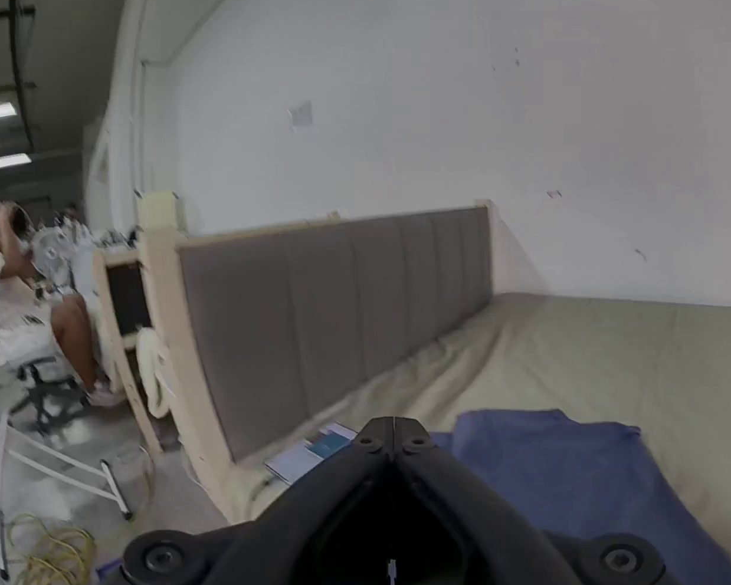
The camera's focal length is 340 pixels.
Question: is point x=359, y=42 further away than 62 cm from cam
Yes or no?
Answer: yes

Question: Is point x=405, y=106 further away from the camera than point x=349, y=327? Yes or no?
Answer: yes

Question: Tell me the distance from the camera to point x=610, y=450.
Answer: 37.9 cm

Question: Between point x=405, y=106 and point x=219, y=118, how far is it?
Answer: 194.8 cm

Question: Compute the norm of the vector from point x=681, y=344 to point x=349, y=327.
Answer: 84.1 cm

Question: Please tell me whether point x=681, y=344 or point x=219, y=118 is farther from the camera.
Answer: point x=219, y=118

Question: What's the distance from my viewpoint to point x=531, y=76?
Answer: 99.5 cm

